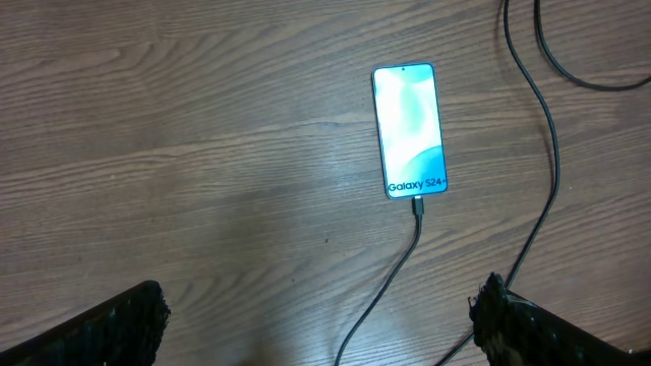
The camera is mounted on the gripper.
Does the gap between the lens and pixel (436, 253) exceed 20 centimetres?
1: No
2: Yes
2
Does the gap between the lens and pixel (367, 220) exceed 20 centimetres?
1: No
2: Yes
2
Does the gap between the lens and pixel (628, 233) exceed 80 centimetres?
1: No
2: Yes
1
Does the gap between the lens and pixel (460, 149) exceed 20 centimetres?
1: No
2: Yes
2
